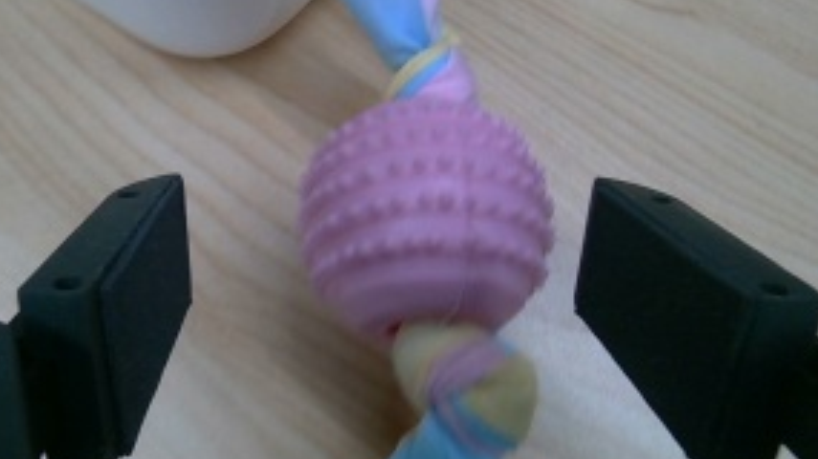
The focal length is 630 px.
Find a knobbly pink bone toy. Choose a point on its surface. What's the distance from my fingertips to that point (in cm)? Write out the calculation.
Where the fingertips would meet: at (381, 234), depth ≈ 11.2 cm
Knobbly pink bone toy: at (429, 205), depth ≈ 11.6 cm
Forward = object depth − fingertip depth = 11.6 − 11.2 = 0.4 cm
Right of the fingertips ≈ 0.9 cm
Down from the fingertips ≈ -0.5 cm
Distance = √(forward² + right² + down²) = √(0.4² + 0.9² + (-0.5)²) = 1.1 cm
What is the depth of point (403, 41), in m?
0.144
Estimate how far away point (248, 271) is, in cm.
16.9
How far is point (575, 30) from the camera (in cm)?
20.1
